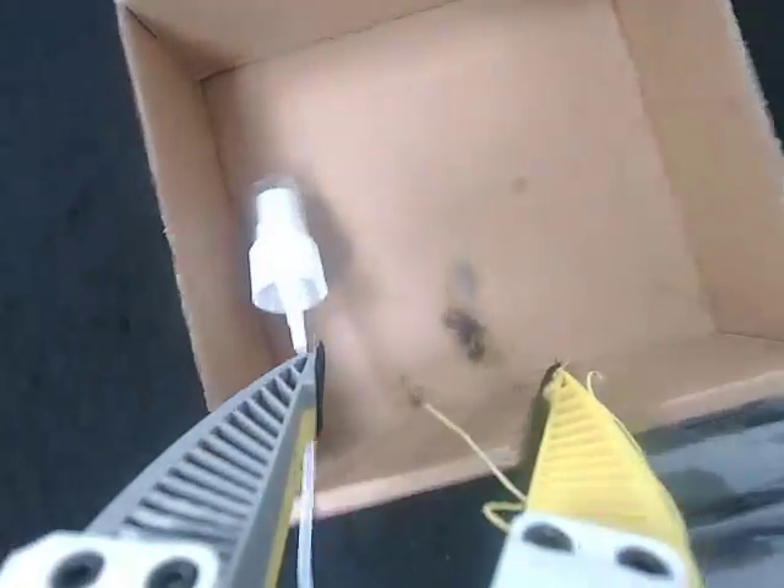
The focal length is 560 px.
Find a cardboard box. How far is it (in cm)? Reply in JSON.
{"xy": [548, 174], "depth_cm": 19.1}
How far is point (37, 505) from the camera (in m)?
0.205
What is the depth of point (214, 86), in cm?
20.8
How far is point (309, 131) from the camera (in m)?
0.202
